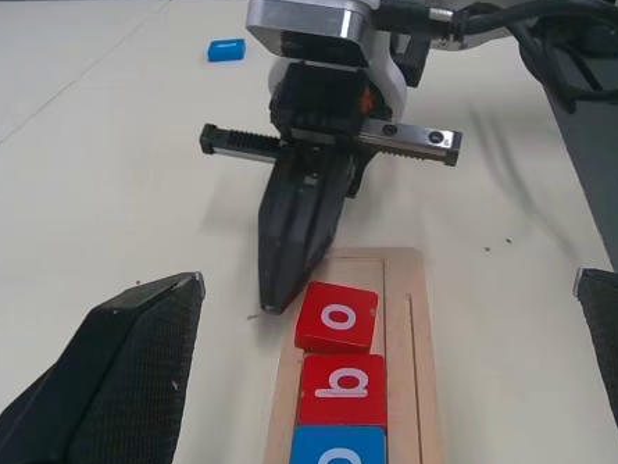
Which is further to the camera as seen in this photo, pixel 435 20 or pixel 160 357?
pixel 435 20

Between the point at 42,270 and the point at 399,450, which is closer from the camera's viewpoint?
the point at 399,450

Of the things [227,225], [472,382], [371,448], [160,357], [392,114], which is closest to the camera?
[160,357]

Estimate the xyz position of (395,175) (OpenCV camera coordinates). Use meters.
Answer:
(0.052, -0.033, 0.325)

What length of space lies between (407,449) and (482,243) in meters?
0.125

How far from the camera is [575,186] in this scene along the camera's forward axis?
0.302 m

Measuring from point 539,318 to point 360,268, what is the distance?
0.083 metres

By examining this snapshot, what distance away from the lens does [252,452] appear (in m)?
0.196

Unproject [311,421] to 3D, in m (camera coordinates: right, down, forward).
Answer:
(0.001, 0.064, 0.184)

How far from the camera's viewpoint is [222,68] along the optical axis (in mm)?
483

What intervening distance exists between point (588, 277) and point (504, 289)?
154 mm

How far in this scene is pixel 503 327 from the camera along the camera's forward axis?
0.227 meters

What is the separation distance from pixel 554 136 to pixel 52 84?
414 millimetres

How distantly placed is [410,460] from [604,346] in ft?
0.340

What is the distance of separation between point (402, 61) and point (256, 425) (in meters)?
0.178

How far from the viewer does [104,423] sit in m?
0.067

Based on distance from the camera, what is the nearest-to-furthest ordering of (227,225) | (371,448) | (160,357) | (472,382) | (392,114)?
(160,357)
(371,448)
(472,382)
(392,114)
(227,225)

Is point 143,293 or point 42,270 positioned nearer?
point 143,293

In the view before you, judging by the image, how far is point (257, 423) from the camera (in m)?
0.205

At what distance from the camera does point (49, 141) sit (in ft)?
1.325

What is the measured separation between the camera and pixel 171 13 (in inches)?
24.90

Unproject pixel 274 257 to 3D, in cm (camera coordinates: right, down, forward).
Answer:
(-1.4, 1.1, 22.4)

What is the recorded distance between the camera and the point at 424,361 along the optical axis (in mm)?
210
